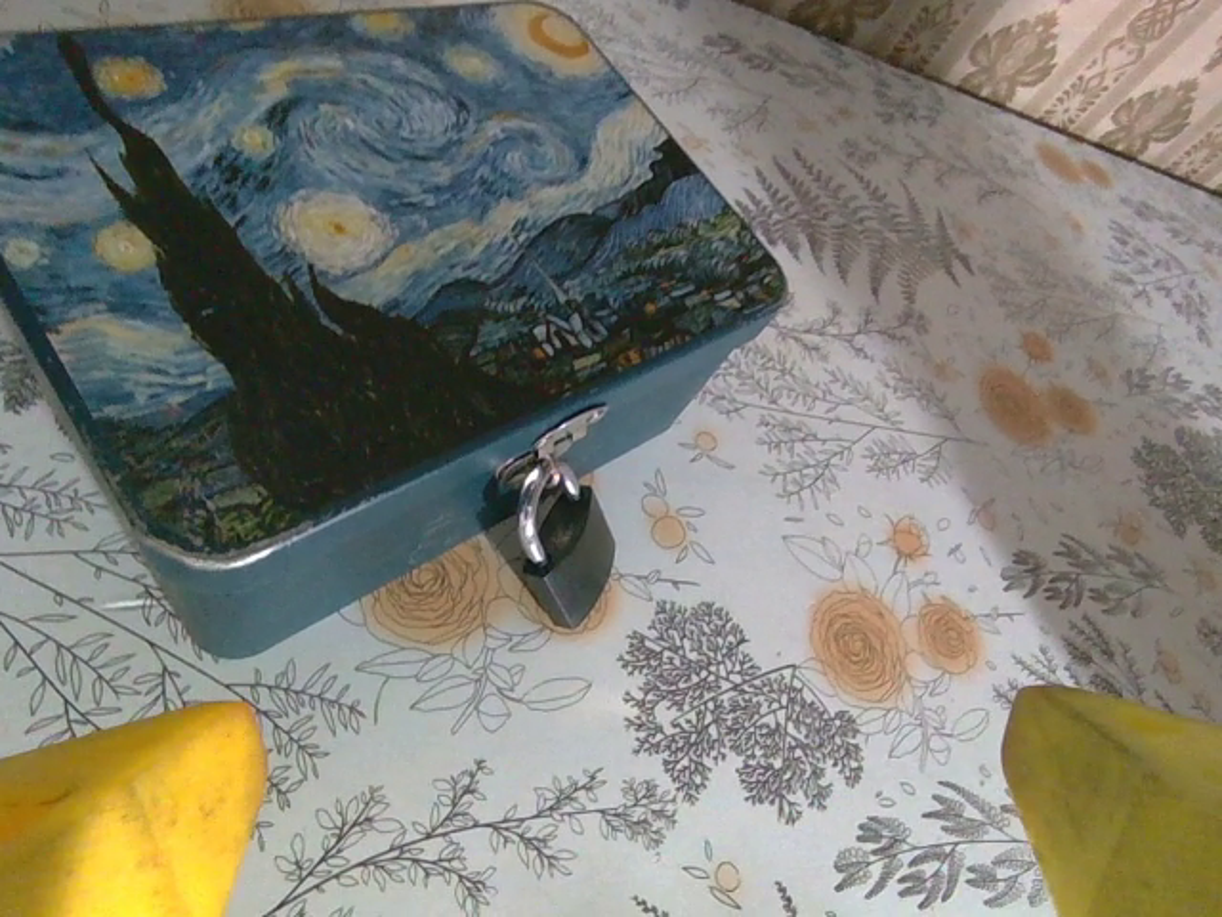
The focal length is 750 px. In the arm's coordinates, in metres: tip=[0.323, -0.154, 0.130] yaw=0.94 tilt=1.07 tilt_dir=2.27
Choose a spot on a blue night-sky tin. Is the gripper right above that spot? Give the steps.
Blue night-sky tin: pixel (363, 268)
Where the gripper would land: (449, 829)
Error right in the picture ≈ -0.047 m
Error up in the picture ≈ 0.101 m
Picture right, in the arm's axes = (cos(yaw), sin(yaw)) = (cos(0.94), sin(0.94)) = (0.590, 0.808)
Picture up, in the arm's axes = (-sin(yaw), cos(yaw)) = (-0.808, 0.590)
Move = error right · picture right + error up · picture up = -0.047 · (0.590, 0.808) + 0.101 · (-0.808, 0.590) = (-0.109, 0.022) m
New position = tip + move = (0.323, -0.154) + (-0.109, 0.022) = (0.214, -0.132) m
Length of the move = √((-0.109)² + 0.022²) = 0.111 m
Lined up (within 0.02 m)? 0.111 ≥ 0.02, so no
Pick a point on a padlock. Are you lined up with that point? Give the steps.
Padlock: pixel (560, 547)
Where the gripper would land: (449, 829)
Error right in the picture ≈ 0.015 m
Error up in the picture ≈ 0.067 m
Picture right, in the arm's axes = (cos(yaw), sin(yaw)) = (cos(0.94), sin(0.94)) = (0.590, 0.808)
Picture up, in the arm's axes = (-sin(yaw), cos(yaw)) = (-0.808, 0.590)
Move = error right · picture right + error up · picture up = 0.015 · (0.590, 0.808) + 0.067 · (-0.808, 0.590) = (-0.045, 0.052) m
New position = tip + move = (0.323, -0.154) + (-0.045, 0.052) = (0.278, -0.102) m
Length of the move = √((-0.045)² + 0.052²) = 0.069 m
Lined up (within 0.02 m)? 0.069 ≥ 0.02, so no
